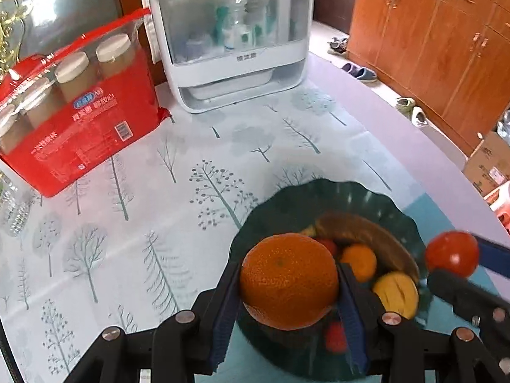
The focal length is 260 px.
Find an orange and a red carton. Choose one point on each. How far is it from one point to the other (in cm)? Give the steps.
Orange: at (289, 282), depth ≈ 9.9 cm
Red carton: at (72, 128), depth ≈ 27.1 cm
Gap in the image plane ≈ 35.0 cm
Depth gap = 27.1 - 9.9 = 17.2 cm
Straight-line distance = √(gap in the image plane² + depth gap²) = √(35.0² + 17.2²) = 39.0 cm
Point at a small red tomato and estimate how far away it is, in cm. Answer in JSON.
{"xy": [452, 250], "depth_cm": 11.6}
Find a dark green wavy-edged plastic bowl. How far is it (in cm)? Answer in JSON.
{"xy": [301, 353], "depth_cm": 22.6}
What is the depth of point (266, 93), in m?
0.454
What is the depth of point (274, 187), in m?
0.348
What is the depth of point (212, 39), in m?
0.323
